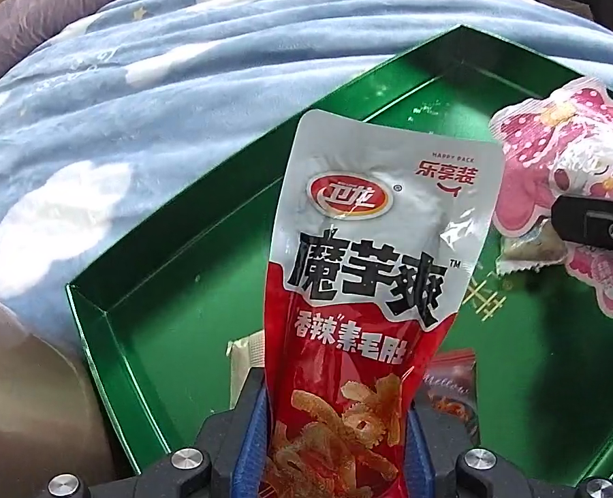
Input: which is nearer, the point at (406, 303) or the point at (611, 374)
A) the point at (611, 374)
B) the point at (406, 303)
Output: B
Input: Estimate the distance from the camera to the point at (366, 81).
A) 6.4 centimetres
B) 15.1 centimetres
C) 23.2 centimetres
D) 9.8 centimetres
Output: C
Input: the depth at the point at (130, 470)?
A) 3.1 centimetres
B) 6.6 centimetres
C) 14.1 centimetres
D) 30.0 centimetres
Output: C
Input: what's the real distance the point at (130, 470) to the point at (406, 303)
A) 6.6 centimetres
B) 24.6 centimetres
C) 12.8 centimetres
Output: C
Input: Of the point at (203, 103) and the point at (318, 193), which has the smaller depth?
A) the point at (318, 193)
B) the point at (203, 103)
Output: A
Input: Tell me how far into the scene the point at (317, 402) sits, measured from the camera.
A) 5.5 centimetres
B) 10.5 centimetres
Output: B
Input: What is the Euclidean distance between the point at (318, 193) and the point at (317, 402)?
A) 26.8 centimetres
B) 57.6 centimetres
C) 12.5 centimetres
D) 5.8 centimetres
Output: D
Input: Straight-line distance, the point at (366, 81) to the point at (611, 374)?
A) 87.6 centimetres
B) 41.9 centimetres
C) 20.0 centimetres
Output: C
